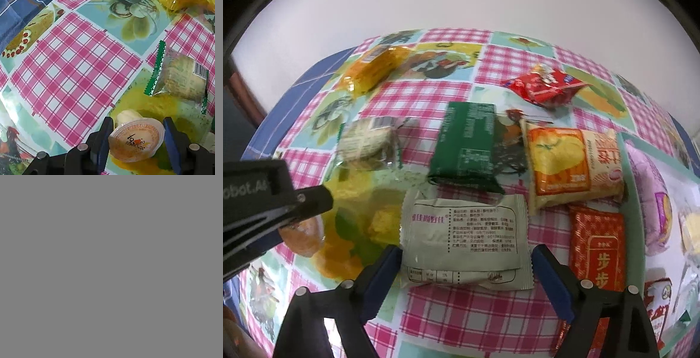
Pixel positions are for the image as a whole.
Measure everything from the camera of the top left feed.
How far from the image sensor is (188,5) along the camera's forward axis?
0.545ft

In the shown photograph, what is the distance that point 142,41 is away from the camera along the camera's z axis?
0.16m

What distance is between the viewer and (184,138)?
77 mm

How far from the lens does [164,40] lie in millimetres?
166

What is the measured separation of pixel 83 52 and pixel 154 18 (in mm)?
110

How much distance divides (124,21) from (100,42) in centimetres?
4.5

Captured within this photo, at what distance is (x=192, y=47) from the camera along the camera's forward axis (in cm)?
16.4

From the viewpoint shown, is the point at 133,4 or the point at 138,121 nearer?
the point at 138,121

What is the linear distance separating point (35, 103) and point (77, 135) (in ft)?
0.19

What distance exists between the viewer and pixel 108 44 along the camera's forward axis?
0.16m

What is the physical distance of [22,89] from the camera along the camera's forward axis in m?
0.15

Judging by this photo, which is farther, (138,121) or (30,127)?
(30,127)

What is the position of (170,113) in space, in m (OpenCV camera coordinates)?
(0.069, 0.029, 0.143)

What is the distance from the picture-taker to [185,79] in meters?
0.13

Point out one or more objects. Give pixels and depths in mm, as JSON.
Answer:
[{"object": "checked tablecloth", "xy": [73, 69], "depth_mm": 154}, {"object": "small orange jelly cup", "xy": [136, 143], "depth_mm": 101}]

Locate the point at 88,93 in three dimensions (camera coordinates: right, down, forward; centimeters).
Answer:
(-2.0, 0.6, 14.8)

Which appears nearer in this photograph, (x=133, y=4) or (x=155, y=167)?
(x=155, y=167)

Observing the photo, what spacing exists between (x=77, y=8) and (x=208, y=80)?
0.679ft
